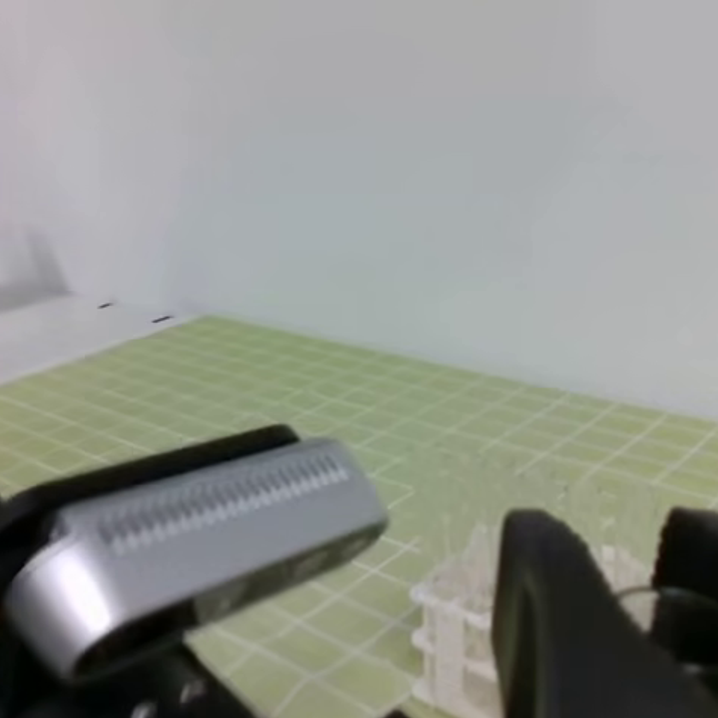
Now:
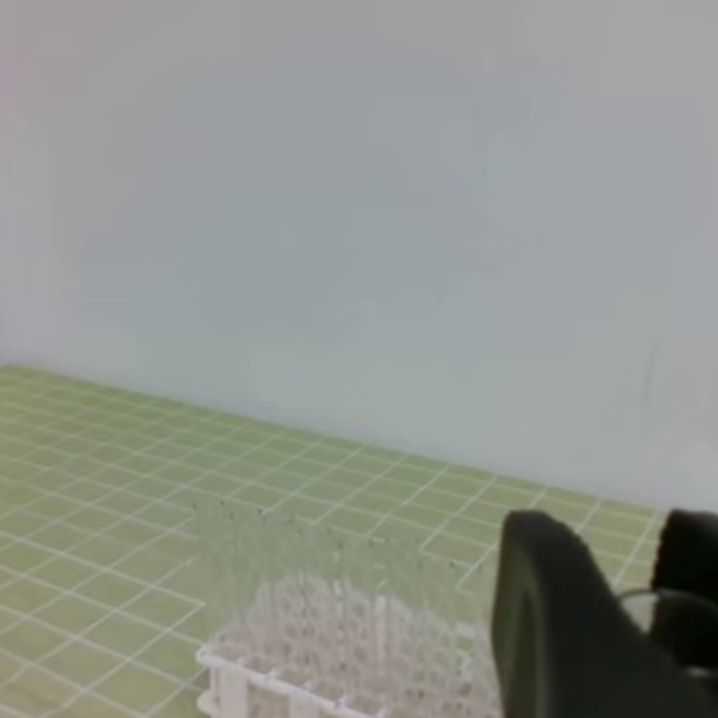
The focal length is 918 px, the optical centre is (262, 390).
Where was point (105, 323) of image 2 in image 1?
[298, 273]
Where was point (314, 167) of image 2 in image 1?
[517, 102]
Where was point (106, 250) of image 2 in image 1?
[300, 200]
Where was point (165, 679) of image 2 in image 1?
[375, 616]
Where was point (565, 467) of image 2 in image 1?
out of view
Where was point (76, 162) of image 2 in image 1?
[270, 114]
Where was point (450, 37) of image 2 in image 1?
out of view
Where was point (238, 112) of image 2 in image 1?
[436, 50]
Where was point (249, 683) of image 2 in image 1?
[465, 623]
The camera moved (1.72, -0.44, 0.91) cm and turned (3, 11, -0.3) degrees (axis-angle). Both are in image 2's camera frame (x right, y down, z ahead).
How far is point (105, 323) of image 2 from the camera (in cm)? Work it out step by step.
In image 1: (298, 273)
Lens distortion: small
With the camera's turn undone = (298, 273) rotated by (-3, -11, 0.3) degrees = (121, 320)
Shift in x = 121 - 105 = 16 px
Pixels from centre = 121 - 262 = -141 px
Depth = (focal length * move right - pixels from centre * move ahead) / shift = (918 * 1.72 - (-141) * 0.91) / 16 = (1578.96 - (-128.31)) / 16 = 1707.27 / 16 = 106.7 cm
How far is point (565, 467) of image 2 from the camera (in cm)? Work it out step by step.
In image 1: out of view, so can't triangulate
Depth by eye ~ 82.6 cm
